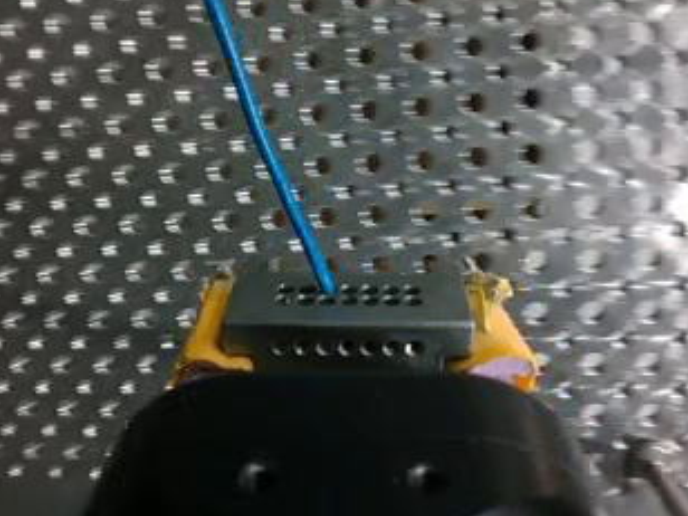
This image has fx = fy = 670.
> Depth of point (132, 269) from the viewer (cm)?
Around 28.6 cm.
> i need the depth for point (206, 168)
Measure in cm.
Depth: 27.3 cm.
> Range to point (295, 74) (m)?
Approximately 0.262 m.
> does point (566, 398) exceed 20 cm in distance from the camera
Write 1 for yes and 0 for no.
1
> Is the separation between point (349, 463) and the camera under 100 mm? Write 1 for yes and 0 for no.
1
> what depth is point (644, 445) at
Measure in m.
Estimated at 0.270 m.
